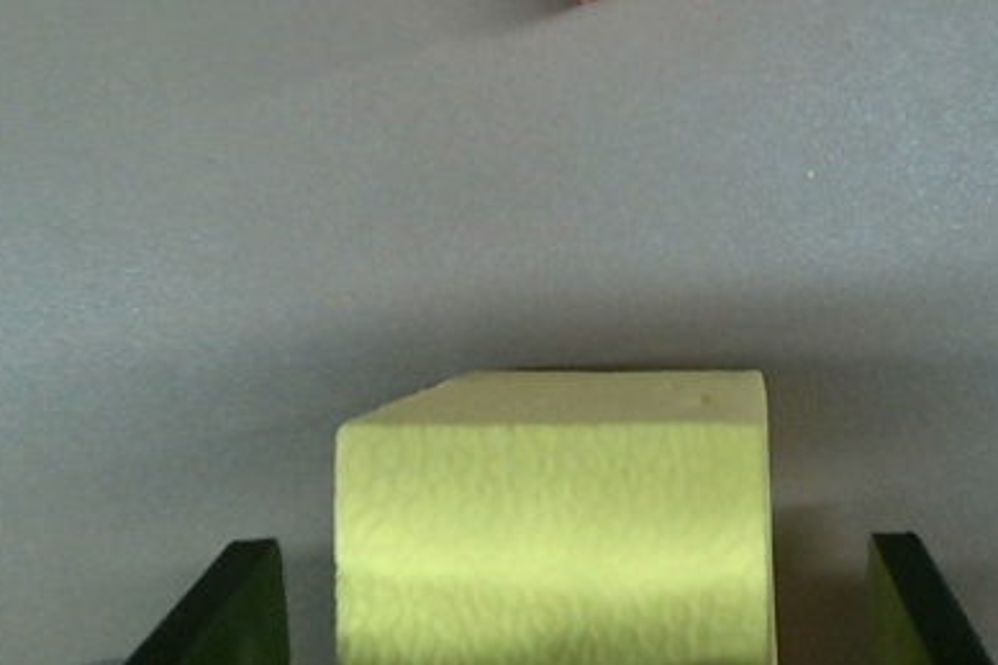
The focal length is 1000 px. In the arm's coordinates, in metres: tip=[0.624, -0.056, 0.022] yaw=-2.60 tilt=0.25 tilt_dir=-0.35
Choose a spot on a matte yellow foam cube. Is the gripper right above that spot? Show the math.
Matte yellow foam cube: at (555, 609)
Spot straight below the gripper: (579, 550)
Error right in the picture ≈ 0.005 m, ignoring height (the point only appears left of the landing spot because of the viewpoint)
Error up in the picture ≈ 0.002 m
Picture right, in the arm's axes = (cos(yaw), sin(yaw)) = (cos(-2.60), sin(-2.60)) = (-0.857, -0.516)
Picture up, in the arm's axes = (-sin(yaw), cos(yaw)) = (0.516, -0.857)
Move = error right × picture right + error up × picture up = 0.005 × (-0.857, -0.516) + 0.002 × (0.516, -0.857) = (-0.003, -0.004) m
Target = tip + move = (0.624, -0.056) + (-0.003, -0.004) = (0.621, -0.060) m
Distance to move = √((-0.003)² + (-0.004)²) = 0.005 m
Lined up (within 0.02 m)? 0.005 < 0.02, so yes
